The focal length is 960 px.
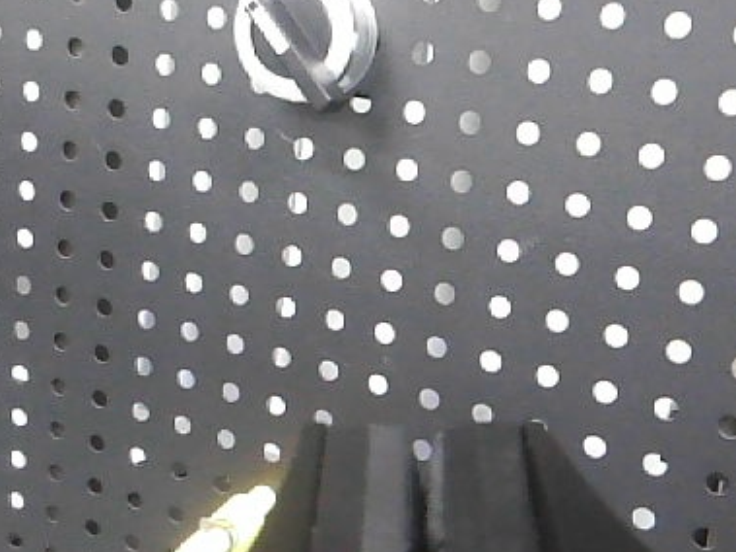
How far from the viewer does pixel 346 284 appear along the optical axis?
283 mm

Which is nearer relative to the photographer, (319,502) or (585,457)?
(319,502)

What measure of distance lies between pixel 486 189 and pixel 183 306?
107 millimetres

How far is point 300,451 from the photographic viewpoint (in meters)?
0.107

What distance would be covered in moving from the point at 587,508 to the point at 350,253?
192 millimetres

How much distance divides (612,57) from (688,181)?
0.037 meters

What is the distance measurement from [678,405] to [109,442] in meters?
0.187

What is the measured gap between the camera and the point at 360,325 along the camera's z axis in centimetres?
28.5

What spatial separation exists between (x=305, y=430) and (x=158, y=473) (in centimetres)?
23.0

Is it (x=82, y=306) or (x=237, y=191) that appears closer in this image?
(x=237, y=191)

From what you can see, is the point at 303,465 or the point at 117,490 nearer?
the point at 303,465

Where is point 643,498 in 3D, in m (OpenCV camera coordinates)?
(0.075, 0.060, 0.261)

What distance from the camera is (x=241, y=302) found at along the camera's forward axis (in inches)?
11.81

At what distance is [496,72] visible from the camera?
253mm

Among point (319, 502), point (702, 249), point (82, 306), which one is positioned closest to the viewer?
point (319, 502)

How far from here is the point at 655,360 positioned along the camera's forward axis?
253 mm

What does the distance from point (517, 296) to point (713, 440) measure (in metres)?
0.063

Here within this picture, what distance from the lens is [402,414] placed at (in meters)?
0.285

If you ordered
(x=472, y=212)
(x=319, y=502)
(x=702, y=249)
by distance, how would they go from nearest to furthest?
(x=319, y=502) → (x=702, y=249) → (x=472, y=212)

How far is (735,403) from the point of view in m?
0.247

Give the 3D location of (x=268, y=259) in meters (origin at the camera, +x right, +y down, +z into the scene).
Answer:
(-0.030, -0.005, 0.292)

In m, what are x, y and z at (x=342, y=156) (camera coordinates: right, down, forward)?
(-0.007, -0.034, 0.276)

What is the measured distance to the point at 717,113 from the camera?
0.233 m
